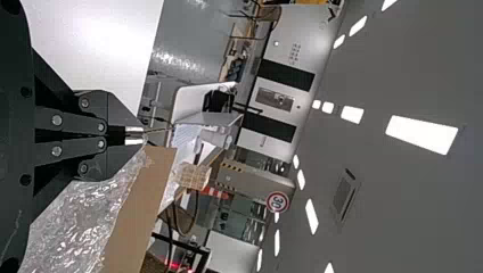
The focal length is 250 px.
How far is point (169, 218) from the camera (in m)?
1.760
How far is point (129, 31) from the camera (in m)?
0.427
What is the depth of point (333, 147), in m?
5.763
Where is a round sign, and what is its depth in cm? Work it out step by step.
Pixel: (277, 200)
Edges: (267, 201), (288, 201)
Apparent size = 288 - 267 = 21 px
True size ≈ 43.6 cm
Depth = focal length × true size / apparent size = 250 × 43.6 / 21 = 519.0 cm
